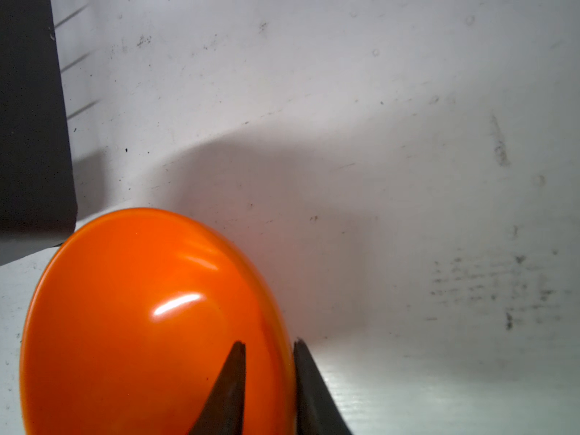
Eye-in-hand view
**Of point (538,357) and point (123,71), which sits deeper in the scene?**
point (123,71)

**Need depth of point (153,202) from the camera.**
~14.6 cm

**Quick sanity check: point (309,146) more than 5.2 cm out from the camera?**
yep

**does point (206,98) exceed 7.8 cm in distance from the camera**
yep

